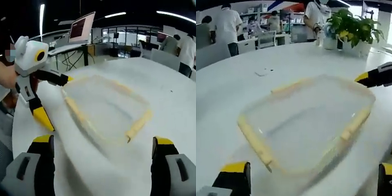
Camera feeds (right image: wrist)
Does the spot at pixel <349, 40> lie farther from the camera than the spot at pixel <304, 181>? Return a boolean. true
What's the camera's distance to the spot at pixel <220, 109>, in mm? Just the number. 265
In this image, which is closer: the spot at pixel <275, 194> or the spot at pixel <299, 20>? spot at pixel <275, 194>
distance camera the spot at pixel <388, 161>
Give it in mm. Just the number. 126
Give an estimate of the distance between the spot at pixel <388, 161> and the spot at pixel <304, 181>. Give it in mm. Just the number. 134
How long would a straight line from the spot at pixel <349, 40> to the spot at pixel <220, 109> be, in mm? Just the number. 722
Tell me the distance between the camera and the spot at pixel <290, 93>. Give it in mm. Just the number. 175
